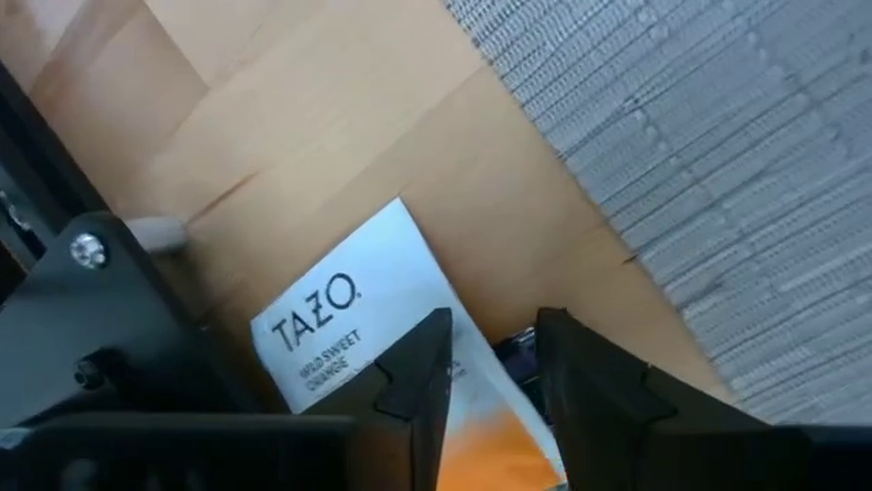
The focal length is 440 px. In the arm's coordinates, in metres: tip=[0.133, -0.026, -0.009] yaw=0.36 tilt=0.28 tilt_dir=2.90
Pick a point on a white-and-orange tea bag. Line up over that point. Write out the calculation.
White-and-orange tea bag: pixel (341, 321)
Going straight down, the gripper lands at: (483, 319)
Error right in the image: about -0.040 m
Error up in the image: about -0.003 m
Image right, in the arm's axes = (cos(yaw), sin(yaw)) = (cos(0.36), sin(0.36)) = (0.936, 0.352)
Image up, in the arm's axes = (-sin(yaw), cos(yaw)) = (-0.352, 0.936)
Move = error right * image right + error up * image up = -0.040 * (0.936, 0.352) + (-0.003) * (-0.352, 0.936) = (-0.036, -0.017) m
New position = tip + move = (0.133, -0.026) + (-0.036, -0.017) = (0.097, -0.043) m
Distance to move = sqrt((-0.036)^2 + (-0.017)^2) = 0.040 m
Lined up before the move (within 0.02 m)? 0.040 >= 0.02, so no
